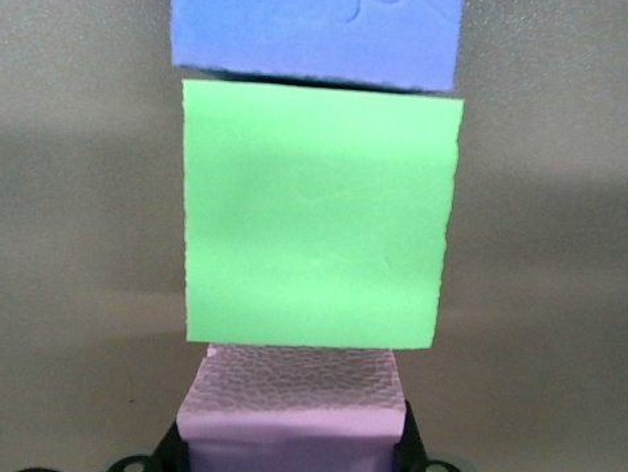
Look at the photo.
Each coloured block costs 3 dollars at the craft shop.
what is distance of the pale purple block seen at 294,452 to the camera
Round it.
roughly 12 cm

Estimate depth: the surface at 147,387. Round it.
roughly 19 cm

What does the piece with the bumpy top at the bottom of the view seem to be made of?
Probably foam

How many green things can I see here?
There is one green thing.

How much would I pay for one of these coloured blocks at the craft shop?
3 dollars

please estimate depth for the surface at 244,420
Round it.
roughly 12 cm

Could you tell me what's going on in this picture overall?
Three colourful block-like pieces, blue, green and pinkish purple, are lined up from top to bottom over a plain greyish-brown surface. The blue one is cut off by the top edge, and dark gripper parts show on either side of the pinkish one at the bottom.

